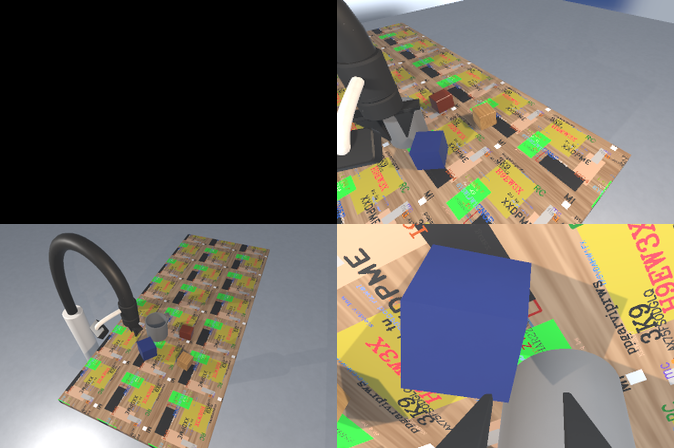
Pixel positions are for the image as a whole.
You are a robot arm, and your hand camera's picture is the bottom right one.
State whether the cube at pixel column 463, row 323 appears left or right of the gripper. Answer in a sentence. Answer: Measured against the claw, the cube at pixel column 463, row 323 lies left.
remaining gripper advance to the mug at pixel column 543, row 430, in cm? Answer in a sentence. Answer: Along the tool axis, the mug at pixel column 543, row 430 sits beyond the tool tip by 3.8 centimeters.
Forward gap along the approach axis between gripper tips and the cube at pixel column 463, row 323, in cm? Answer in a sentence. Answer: To be level with the cube at pixel column 463, row 323, the gripper must still advance 4.5 centimeters.
